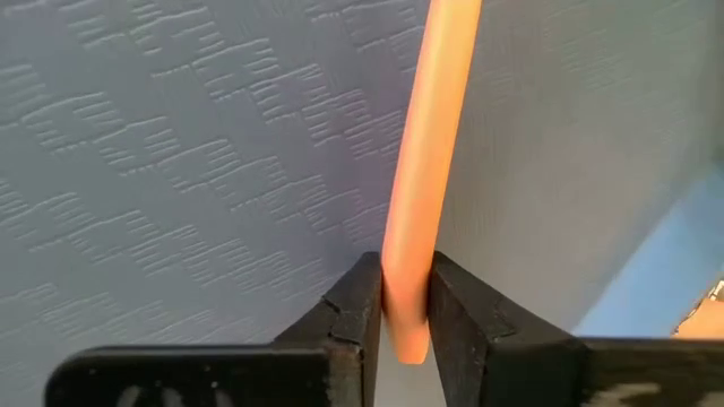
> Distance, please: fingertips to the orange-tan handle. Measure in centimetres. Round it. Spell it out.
Four centimetres.
